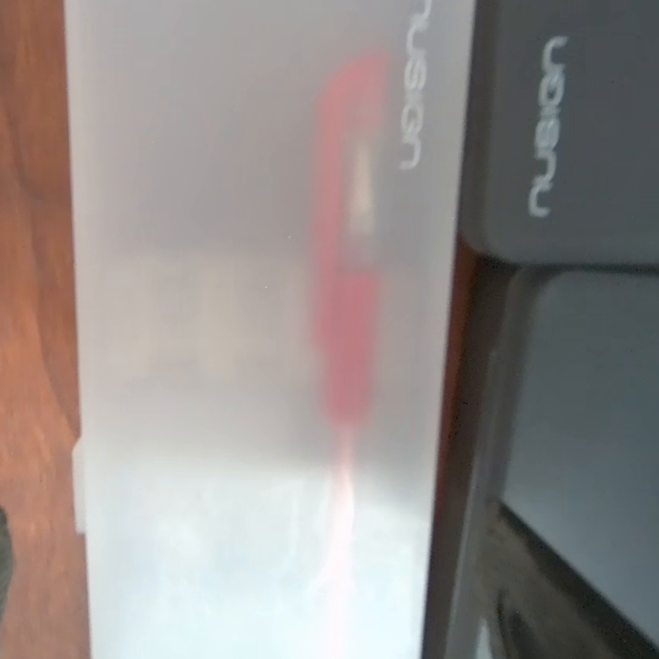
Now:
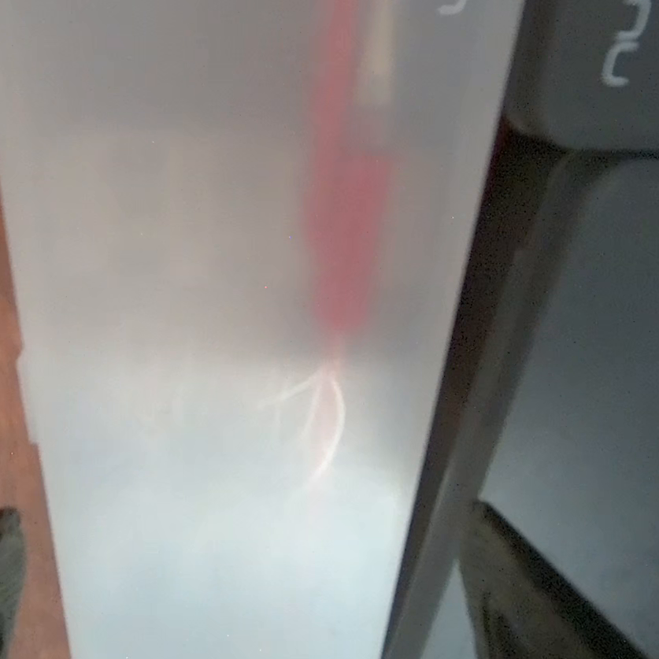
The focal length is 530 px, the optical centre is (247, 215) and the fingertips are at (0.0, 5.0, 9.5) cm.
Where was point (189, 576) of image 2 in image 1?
out of view
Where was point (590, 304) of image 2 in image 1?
[558, 394]
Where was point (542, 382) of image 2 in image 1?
[532, 461]
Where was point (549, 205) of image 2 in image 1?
[510, 310]
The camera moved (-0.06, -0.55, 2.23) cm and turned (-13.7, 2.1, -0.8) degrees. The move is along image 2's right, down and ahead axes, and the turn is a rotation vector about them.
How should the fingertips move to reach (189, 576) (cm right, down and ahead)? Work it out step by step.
Match in image 1: out of view, so can't triangulate
Depth by eye: about 11.4 cm
Right of the camera: about -1.2 cm
Down from the camera: about 7.3 cm
From the fingertips = (right, down, depth) - fingertips = (-1.2, 7.3, 11.4) - (0.0, 5.0, 9.5) = (-1.2, 2.3, 1.9) cm
Between the fingers? no
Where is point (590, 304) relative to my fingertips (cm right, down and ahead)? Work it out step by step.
Match in image 1: (558, 394)
Lens distortion: small
Without the rotation = (558, 394) rotated by (13.7, -2.1, 0.8) degrees = (516, 263)
Shift in x = 516 - 590 = -74 px
Pixels from centre = 516 - 247 = 269 px
Depth = (focal length * move right - pixels from centre * move ahead) / shift = (530 * (-0.06) - 269 * 2.23) / (-74) = (-31.8 - 599.87) / (-74) = -631.67 / (-74) = 8.5 cm
Right of the camera = (x - centre x) * depth / focal length = (590 - 247) * 8.5 / 530 = 5.5 cm
Down from the camera = (y - centre y) * depth / focal length = (304 - 215) * 8.5 / 530 = 1.4 cm
From the fingertips = (right, down, depth) - fingertips = (5.5, 1.4, 8.5) - (0.0, 5.0, 9.5) = (5.5, -3.6, -1.0) cm
Between the fingers? no
